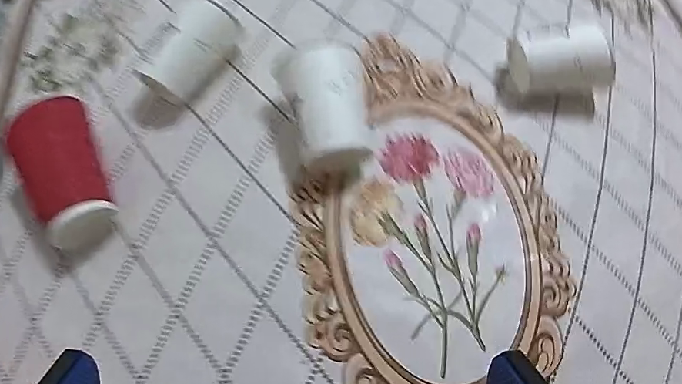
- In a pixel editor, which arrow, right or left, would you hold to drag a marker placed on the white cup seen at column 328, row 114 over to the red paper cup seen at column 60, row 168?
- left
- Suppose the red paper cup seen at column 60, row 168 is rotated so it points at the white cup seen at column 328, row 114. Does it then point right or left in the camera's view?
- right
